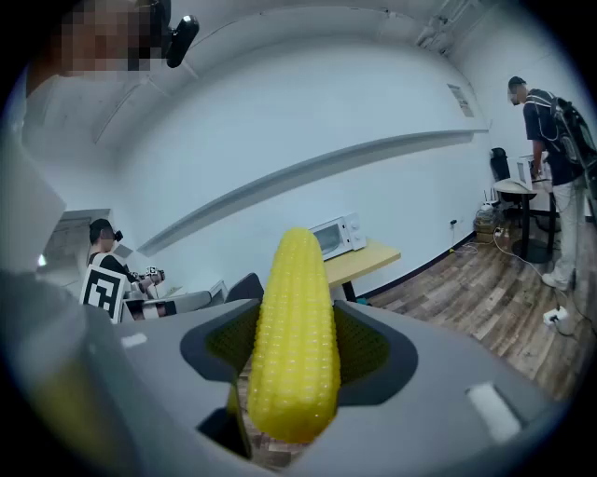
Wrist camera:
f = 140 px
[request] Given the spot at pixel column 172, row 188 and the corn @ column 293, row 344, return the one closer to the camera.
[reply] the corn @ column 293, row 344
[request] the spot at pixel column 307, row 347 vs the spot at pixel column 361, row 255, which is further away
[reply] the spot at pixel column 361, row 255
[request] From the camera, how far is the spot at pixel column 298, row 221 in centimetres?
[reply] 129.0 cm
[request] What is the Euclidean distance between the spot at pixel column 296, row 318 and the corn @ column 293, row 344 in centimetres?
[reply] 1.6 cm
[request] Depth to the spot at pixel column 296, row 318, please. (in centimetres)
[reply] 7.9 cm
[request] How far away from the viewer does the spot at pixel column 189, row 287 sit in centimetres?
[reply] 148.9 cm
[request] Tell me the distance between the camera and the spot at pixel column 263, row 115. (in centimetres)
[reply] 100.3 cm
